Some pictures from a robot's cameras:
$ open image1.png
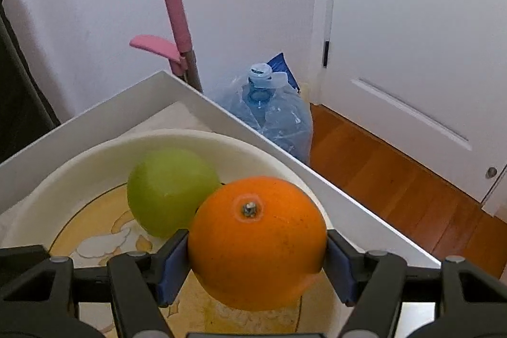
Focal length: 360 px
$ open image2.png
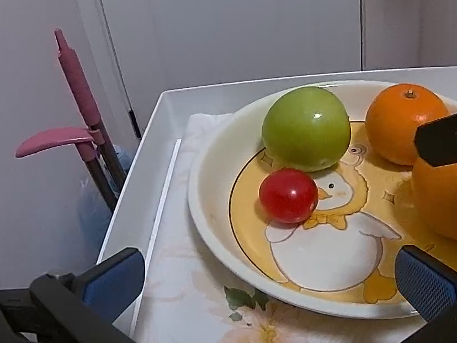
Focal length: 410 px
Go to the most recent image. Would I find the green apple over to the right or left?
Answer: Right
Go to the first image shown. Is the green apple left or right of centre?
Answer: Left
